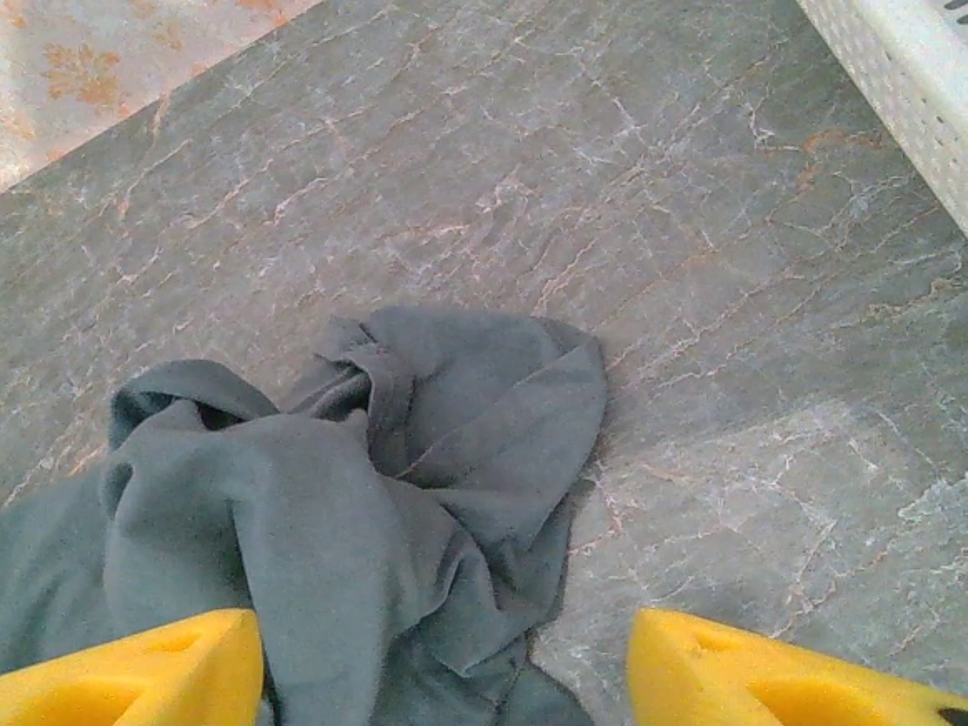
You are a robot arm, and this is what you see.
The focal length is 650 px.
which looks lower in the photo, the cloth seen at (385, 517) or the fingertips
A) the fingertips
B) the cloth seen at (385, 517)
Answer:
A
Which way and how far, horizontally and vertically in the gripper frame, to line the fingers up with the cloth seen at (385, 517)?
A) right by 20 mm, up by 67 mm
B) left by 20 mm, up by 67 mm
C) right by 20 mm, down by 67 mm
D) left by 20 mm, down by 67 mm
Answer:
D
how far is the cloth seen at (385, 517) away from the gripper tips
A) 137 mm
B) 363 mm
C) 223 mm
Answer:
A
